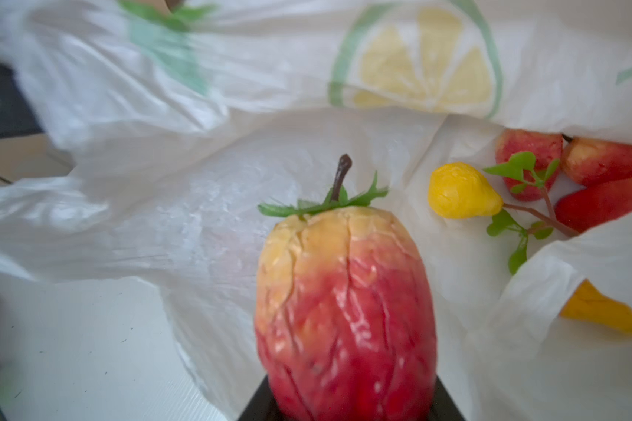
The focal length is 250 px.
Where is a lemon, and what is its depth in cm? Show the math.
Location: (463, 196)
Edges: (428, 194), (491, 187)
Apparent size = sqrt((491 - 428)^2 + (194 - 187)^2) = 63 px
True size: about 5.3 cm
Distance = focal length * true size / apparent size = 250 * 5.3 / 63 = 21.0 cm
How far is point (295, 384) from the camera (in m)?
0.061
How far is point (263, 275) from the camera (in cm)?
7.3
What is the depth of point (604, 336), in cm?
19.0
